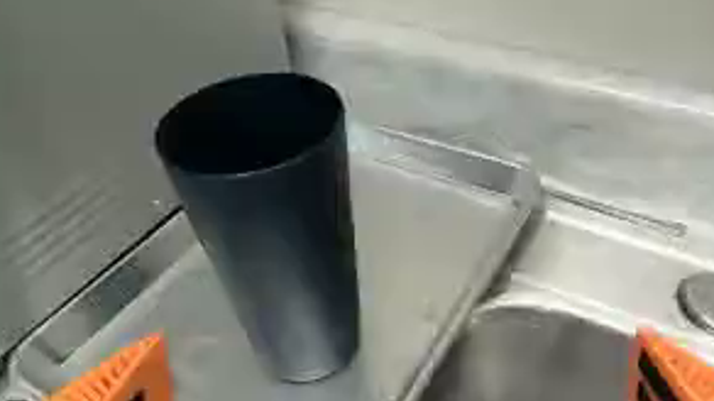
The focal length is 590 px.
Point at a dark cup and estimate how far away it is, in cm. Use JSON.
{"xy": [253, 147], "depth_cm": 32.3}
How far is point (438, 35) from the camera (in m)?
0.491
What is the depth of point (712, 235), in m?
0.435
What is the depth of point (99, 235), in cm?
39.0
